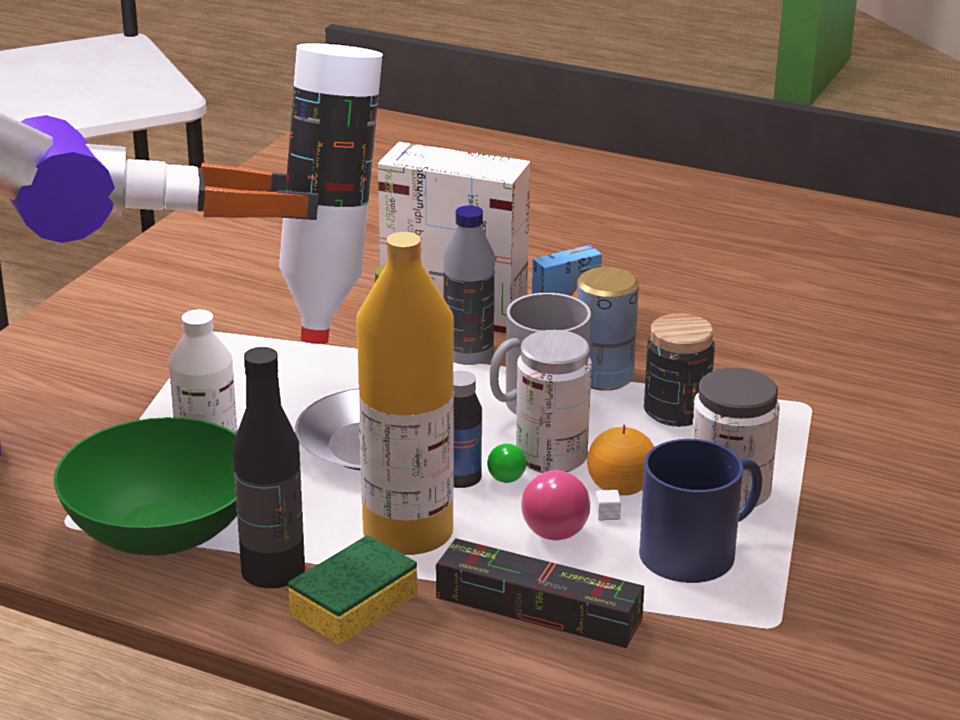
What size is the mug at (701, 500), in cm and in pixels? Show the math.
True size ≈ 13.4 cm
Edges: (696, 582), (705, 440)
Size in pixels = √((705 − 696)² + (582 − 440)²) = 142 px
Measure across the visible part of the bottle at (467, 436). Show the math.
True size ≈ 12.0 cm
Edges: (467, 371), (468, 486)
Size in pixels = √((468 − 467)² + (486 − 371)²) = 115 px
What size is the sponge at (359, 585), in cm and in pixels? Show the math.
True size ≈ 11.2 cm
Edges: (301, 621), (407, 557)
Size in pixels = √((407 − 301)² + (621 − 557)²) = 124 px
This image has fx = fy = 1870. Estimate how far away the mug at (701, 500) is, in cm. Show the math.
Distance = focal length × true size / size in pixels = 1870 × 13.4 / 142 = 176.5 cm
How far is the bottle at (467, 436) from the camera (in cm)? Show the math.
Distance = focal length × true size / size in pixels = 1870 × 12.0 / 115 = 195.1 cm
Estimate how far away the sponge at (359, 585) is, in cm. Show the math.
Distance = focal length × true size / size in pixels = 1870 × 11.2 / 124 = 168.9 cm
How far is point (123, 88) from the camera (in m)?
3.340
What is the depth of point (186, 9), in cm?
509.1
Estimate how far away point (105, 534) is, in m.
1.706
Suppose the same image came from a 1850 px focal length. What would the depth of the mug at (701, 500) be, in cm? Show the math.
Distance = focal length × true size / size in pixels = 1850 × 13.4 / 142 = 174.6 cm
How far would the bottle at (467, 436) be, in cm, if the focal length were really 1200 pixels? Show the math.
Distance = focal length × true size / size in pixels = 1200 × 12.0 / 115 = 125.2 cm
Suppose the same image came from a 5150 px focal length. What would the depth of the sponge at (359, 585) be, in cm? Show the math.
Distance = focal length × true size / size in pixels = 5150 × 11.2 / 124 = 465.2 cm
